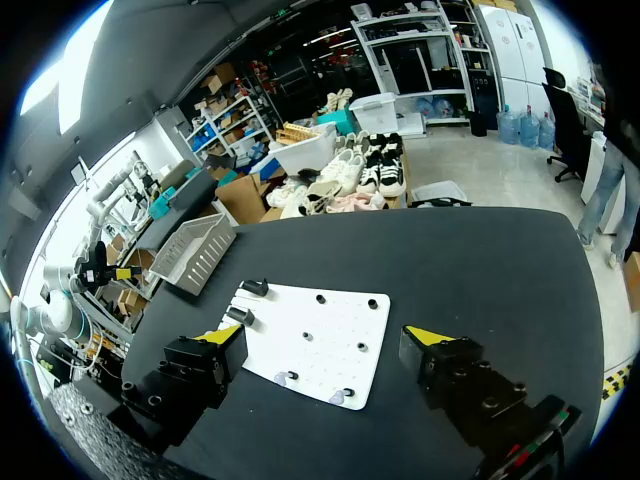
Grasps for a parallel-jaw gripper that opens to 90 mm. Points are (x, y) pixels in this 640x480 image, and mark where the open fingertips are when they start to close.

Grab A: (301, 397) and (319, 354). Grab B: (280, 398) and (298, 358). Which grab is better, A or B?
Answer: B

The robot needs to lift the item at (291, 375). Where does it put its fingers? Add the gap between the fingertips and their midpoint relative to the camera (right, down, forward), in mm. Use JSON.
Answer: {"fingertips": [[272, 375], [309, 384]], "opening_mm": 59, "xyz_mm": [-45, 170, 238]}

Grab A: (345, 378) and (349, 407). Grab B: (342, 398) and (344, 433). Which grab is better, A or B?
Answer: A

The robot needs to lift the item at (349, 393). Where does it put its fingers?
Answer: [[349, 404], [350, 380]]

